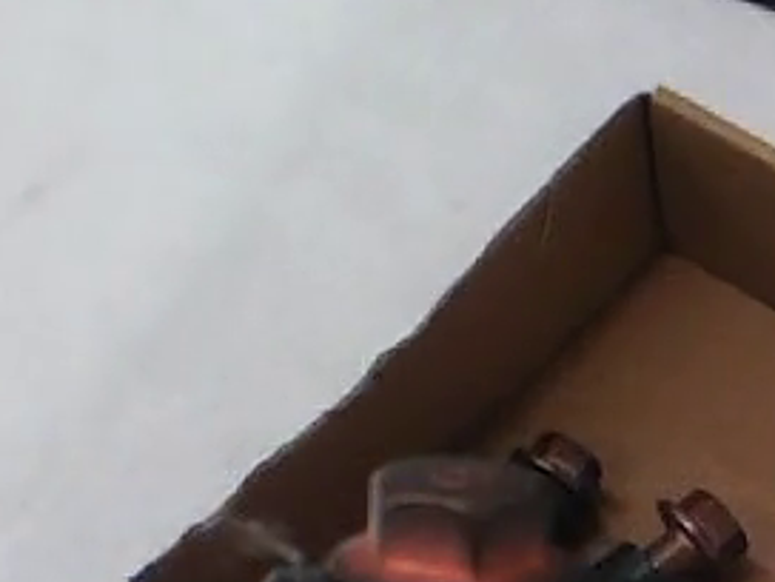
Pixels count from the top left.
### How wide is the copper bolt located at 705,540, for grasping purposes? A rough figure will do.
I'd say 0.02 metres.

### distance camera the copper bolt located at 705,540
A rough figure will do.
Maybe 0.27 metres.

